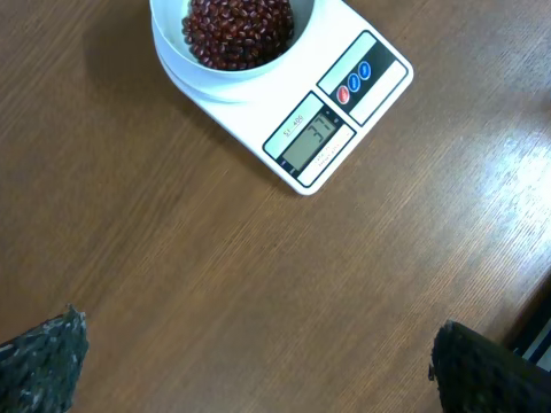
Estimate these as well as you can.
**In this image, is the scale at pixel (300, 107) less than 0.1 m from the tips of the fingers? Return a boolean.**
false

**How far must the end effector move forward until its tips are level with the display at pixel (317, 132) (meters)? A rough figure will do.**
Approx. 0.25 m.

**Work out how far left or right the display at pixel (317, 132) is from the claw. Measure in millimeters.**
It's 45 mm to the right.

